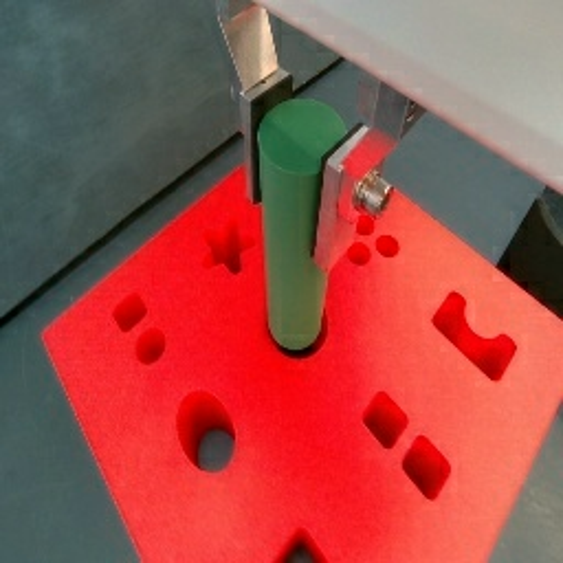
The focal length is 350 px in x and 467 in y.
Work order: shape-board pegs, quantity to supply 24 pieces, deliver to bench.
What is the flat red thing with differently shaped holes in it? It is a board with shaped cutouts, like a peg board.
What depth would a depth sensor at the camera report for pixel (20, 172) in inches? Roughly is fine. Just the number. 11
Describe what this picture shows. A metal gripper holds a green cylinder at a round hole in a red board that has cutouts of various shapes.
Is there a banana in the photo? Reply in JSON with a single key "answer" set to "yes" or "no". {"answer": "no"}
Is pixel (392, 18) set back farther from the camera than the red block @ (330, 451)? No.
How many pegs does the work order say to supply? The work order says to supply 24 pieces.
Between the green round peg @ (297, 245) and the red block @ (330, 451), how far is it in inches? Roughly is fine. Just the number. 3
I'd like to know which is nearer the camera: pixel (254, 361) or the green round peg @ (297, 245). green round peg @ (297, 245)
